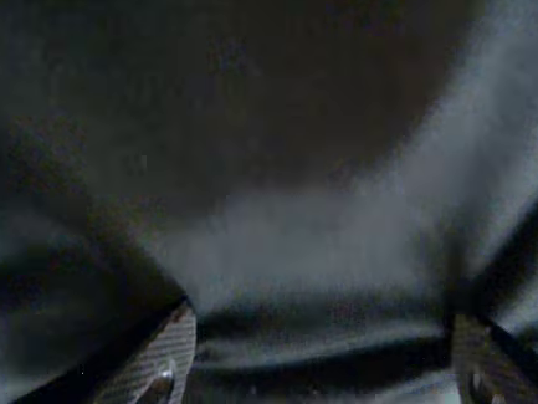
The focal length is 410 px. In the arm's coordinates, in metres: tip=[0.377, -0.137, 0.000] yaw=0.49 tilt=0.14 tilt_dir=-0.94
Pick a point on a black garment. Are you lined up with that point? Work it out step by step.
Black garment: at (517, 204)
Spot straight below the gripper: (322, 323)
Gap right in the picture ≈ 0.037 m
Gap up in the picture ≈ 0.035 m
Picture right, in the arm's axes = (cos(yaw), sin(yaw)) = (cos(0.49), sin(0.49)) = (0.882, 0.471)
Picture up, in the arm's axes = (-sin(yaw), cos(yaw)) = (-0.471, 0.882)
Move = gap right · picture right + gap up · picture up = 0.037 · (0.882, 0.471) + 0.035 · (-0.471, 0.882) = (0.016, 0.048) m
Target = tip + move = (0.377, -0.137) + (0.016, 0.048) = (0.393, -0.089) m
Distance to move = √(0.016² + 0.048²) = 0.051 m
Lined up (within 0.02 m)? 0.051 ≥ 0.02, so no
